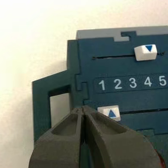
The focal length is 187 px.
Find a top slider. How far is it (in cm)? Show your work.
Location: (145, 52)
Edges: (135, 54), (156, 51)
Size in the image = sqrt((156 - 135)^2 + (54 - 51)^2) = 21 px
Actual size ≈ 1.9 cm
Depth = focal length * actual size / size in the image = 187 * 1.9 / 21 = 16.9 cm
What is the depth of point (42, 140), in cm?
8.2
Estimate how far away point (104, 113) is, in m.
0.162
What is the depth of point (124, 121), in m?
0.170
